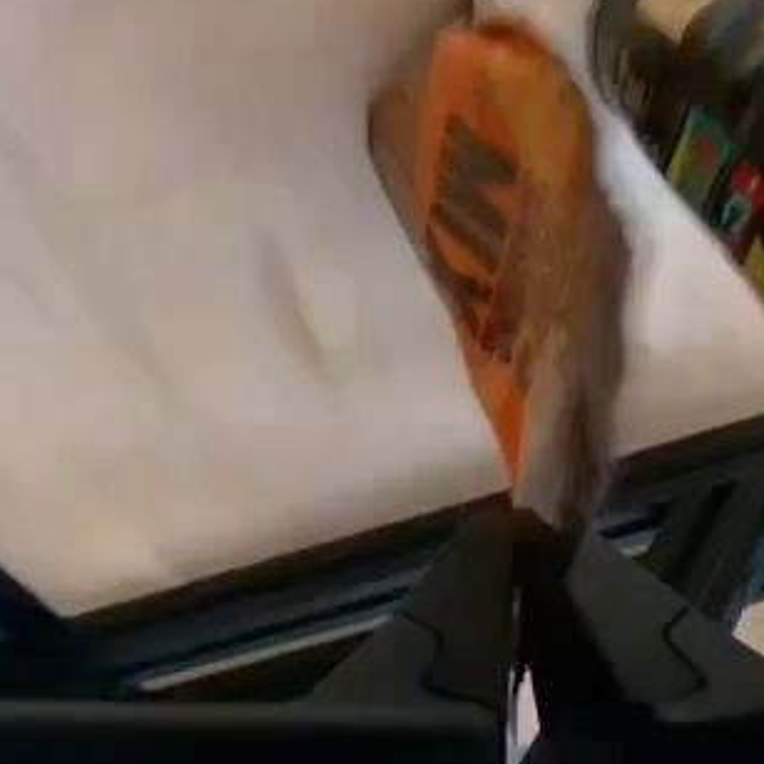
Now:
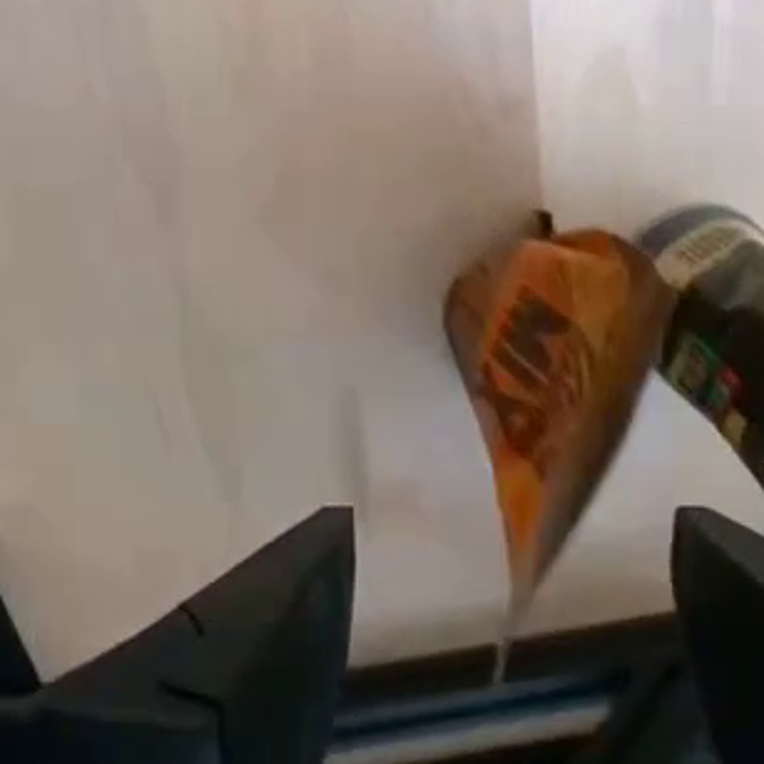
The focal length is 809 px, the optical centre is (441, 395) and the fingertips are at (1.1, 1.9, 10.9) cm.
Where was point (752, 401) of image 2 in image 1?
out of view
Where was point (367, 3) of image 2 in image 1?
out of view
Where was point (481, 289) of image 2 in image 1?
[403, 124]
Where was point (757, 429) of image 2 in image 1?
out of view
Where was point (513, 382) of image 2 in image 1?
[465, 254]
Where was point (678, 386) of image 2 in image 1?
[678, 191]
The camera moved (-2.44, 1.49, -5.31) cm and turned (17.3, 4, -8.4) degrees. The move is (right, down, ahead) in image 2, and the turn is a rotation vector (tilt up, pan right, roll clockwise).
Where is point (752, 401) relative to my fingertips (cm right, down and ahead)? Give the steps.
Match in image 1: out of view, so can't triangulate
Estimated depth: about 15.6 cm
Right of the camera = (x - centre x) * depth / focal length = (752 - 441) * 15.6 / 809 = 6.0 cm
Down from the camera = (y - centre y) * depth / focal length = (401 - 395) * 15.6 / 809 = 0.1 cm
From the fingertips = (right, down, depth) - fingertips = (6.0, 0.1, 15.6) - (1.1, 1.9, 10.9) = (4.9, -1.8, 4.7) cm
Between the fingers? no
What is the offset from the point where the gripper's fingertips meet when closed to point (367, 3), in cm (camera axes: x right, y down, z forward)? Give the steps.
Match in image 1: out of view, so can't triangulate
Estimated depth: about 19.4 cm
Right of the camera = (x - centre x) * depth / focal length = (367 - 441) * 19.4 / 809 = -1.8 cm
Down from the camera = (y - centre y) * depth / focal length = (3 - 395) * 19.4 / 809 = -9.4 cm
From the fingertips = (right, down, depth) - fingertips = (-1.8, -9.4, 19.4) - (1.1, 1.9, 10.9) = (-2.9, -11.3, 8.5) cm
Between the fingers? no
